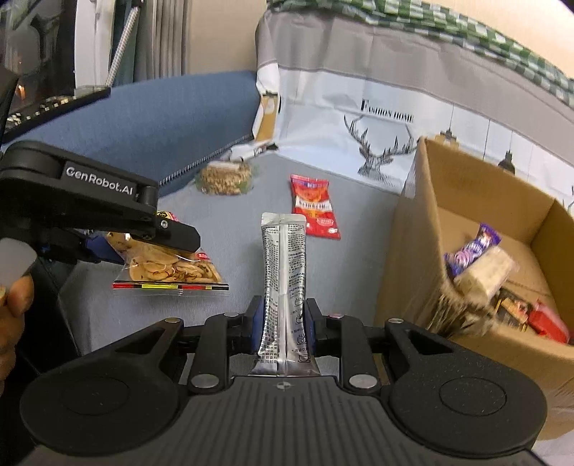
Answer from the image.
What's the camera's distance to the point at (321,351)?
9.1 centimeters
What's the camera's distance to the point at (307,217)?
35.4 centimeters
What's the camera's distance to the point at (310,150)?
56.9 centimeters
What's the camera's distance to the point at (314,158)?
53.7 centimeters
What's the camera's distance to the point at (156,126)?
29.3 centimeters
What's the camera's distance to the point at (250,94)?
48.9 centimeters
